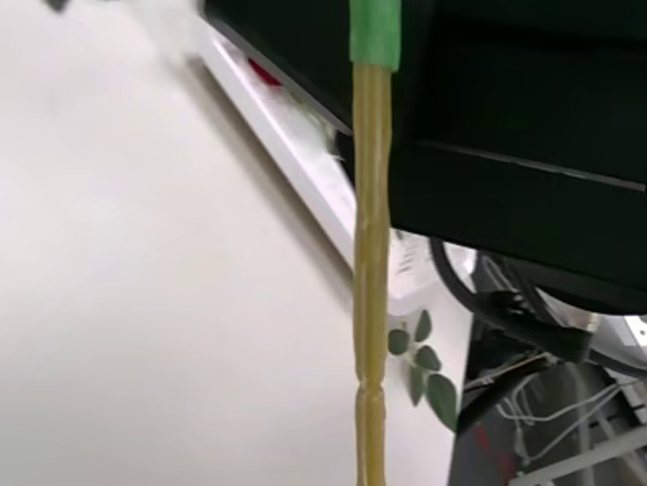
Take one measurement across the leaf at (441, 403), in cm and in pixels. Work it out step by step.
Physical size ≈ 5.6 cm
Endpoints: (441, 375), (441, 423)
Apparent size = 423 − 375 = 48 px
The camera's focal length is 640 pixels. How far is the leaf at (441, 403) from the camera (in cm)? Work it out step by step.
Distance = focal length × physical size / apparent size = 640 × 5.6 / 48 = 74.7 cm
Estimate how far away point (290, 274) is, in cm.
59.3
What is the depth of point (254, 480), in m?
0.430
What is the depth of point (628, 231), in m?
0.124
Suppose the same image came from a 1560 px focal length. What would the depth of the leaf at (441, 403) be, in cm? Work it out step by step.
Distance = focal length × physical size / apparent size = 1560 × 5.6 / 48 = 182.0 cm
